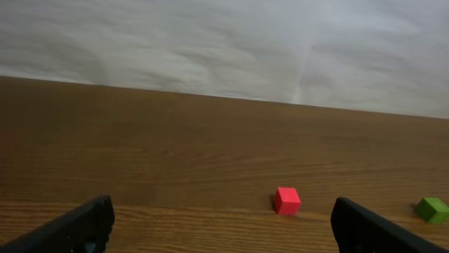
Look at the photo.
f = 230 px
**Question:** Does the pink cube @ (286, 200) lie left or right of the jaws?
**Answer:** Pretty sure it's right.

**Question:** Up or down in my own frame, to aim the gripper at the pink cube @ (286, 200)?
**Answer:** For pointing at the pink cube @ (286, 200), the required vertical shift in the end effector's frame is down.

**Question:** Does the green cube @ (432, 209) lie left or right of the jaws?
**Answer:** Pretty sure it's right.

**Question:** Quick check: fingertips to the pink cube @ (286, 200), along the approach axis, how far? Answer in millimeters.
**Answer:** Approximately 162 mm.

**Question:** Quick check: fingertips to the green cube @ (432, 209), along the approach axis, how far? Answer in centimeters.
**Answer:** It's 19.0 cm.

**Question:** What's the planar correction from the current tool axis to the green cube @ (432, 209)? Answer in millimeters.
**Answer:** You'd move 299 mm to the right and 181 mm down.

